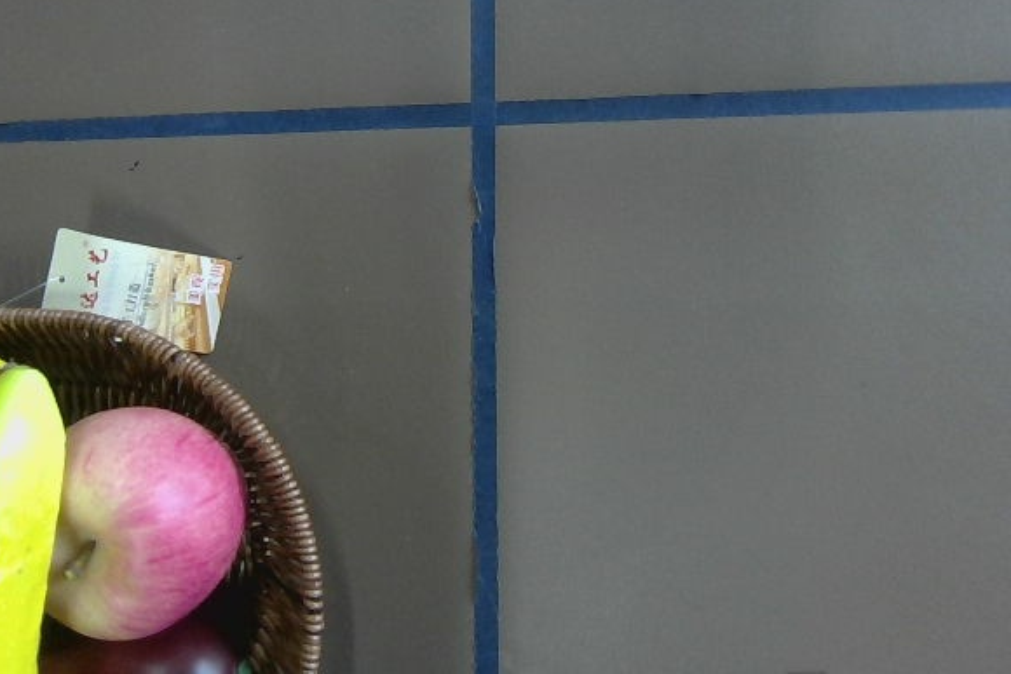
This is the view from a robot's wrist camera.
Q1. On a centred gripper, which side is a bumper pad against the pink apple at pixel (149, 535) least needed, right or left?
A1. right

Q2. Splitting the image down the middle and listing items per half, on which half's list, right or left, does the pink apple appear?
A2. left

